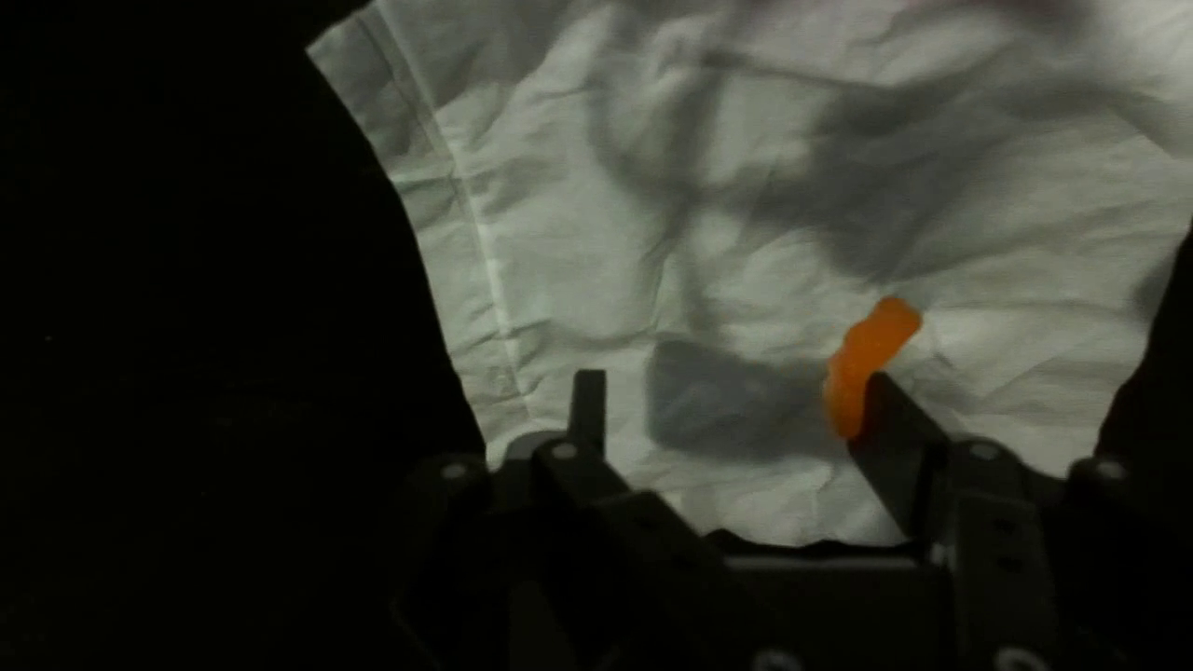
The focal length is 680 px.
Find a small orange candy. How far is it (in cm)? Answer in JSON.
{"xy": [880, 334], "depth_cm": 19.2}
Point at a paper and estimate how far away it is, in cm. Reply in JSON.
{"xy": [693, 171], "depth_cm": 17.5}
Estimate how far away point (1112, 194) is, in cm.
17.4
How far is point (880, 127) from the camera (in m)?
0.166
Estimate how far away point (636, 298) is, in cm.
19.8
